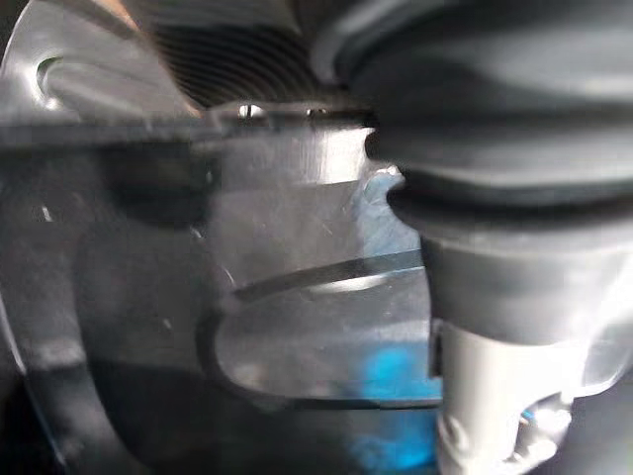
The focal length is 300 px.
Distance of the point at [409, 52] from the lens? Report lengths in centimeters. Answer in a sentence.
From the viewpoint of this photo, the point at [409, 52] is 4.9 centimeters away.
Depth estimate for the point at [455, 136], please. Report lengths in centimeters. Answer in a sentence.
The camera sees the point at [455, 136] at a depth of 4.7 centimeters.
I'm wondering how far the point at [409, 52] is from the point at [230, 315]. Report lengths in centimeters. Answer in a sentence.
As the crow flies, the point at [230, 315] to the point at [409, 52] is 11.2 centimeters.
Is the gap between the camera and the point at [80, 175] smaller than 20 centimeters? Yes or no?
Yes.
